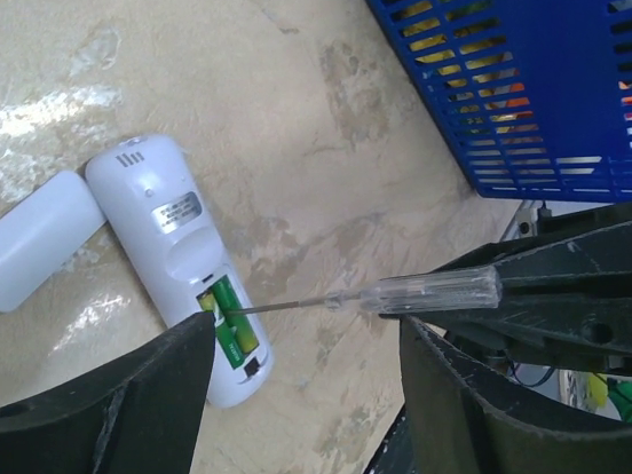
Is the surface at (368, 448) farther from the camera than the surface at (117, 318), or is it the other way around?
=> That's the surface at (368, 448).
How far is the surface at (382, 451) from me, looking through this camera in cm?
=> Close to 35.8 cm.
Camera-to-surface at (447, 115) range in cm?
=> It's about 42.9 cm away.
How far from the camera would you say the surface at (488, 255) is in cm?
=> 21.6 cm.
